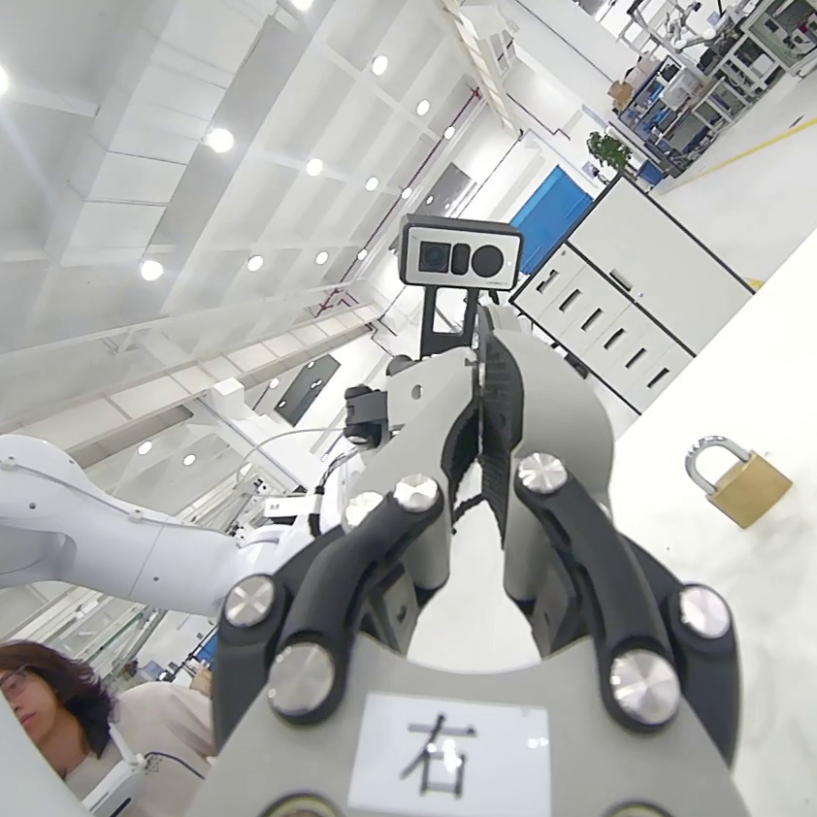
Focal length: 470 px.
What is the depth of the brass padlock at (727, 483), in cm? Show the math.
Real size: about 4.1 cm
Edge pixels: (712, 502), (753, 452)
Size in the image = sqrt((753 - 712)^2 + (502 - 452)^2) = 65 px
Distance from the camera = focal length * real size / size in the image = 470 * 4.1 / 65 = 29.6 cm
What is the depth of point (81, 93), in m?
2.600
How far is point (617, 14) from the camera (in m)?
5.330
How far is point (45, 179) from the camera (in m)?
2.750
